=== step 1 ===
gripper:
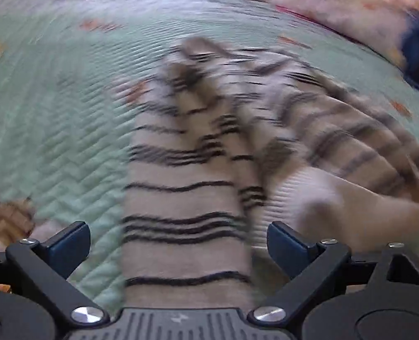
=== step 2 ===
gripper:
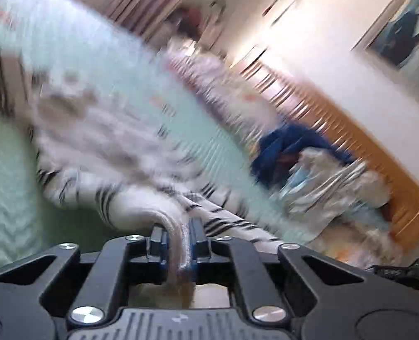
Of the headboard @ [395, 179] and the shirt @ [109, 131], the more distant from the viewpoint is the headboard.
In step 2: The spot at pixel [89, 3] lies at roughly 224.8 cm from the camera.
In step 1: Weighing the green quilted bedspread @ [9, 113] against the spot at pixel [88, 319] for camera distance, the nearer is the spot at pixel [88, 319].
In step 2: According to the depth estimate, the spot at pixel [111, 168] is 46.9 cm from the camera.
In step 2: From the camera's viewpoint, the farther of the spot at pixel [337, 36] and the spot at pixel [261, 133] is the spot at pixel [337, 36].
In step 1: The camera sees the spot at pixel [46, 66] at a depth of 48.0 cm.
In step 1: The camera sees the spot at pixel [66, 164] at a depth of 29.9 cm.
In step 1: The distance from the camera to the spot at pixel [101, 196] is 27.6 cm.
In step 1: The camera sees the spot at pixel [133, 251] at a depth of 23.3 cm.
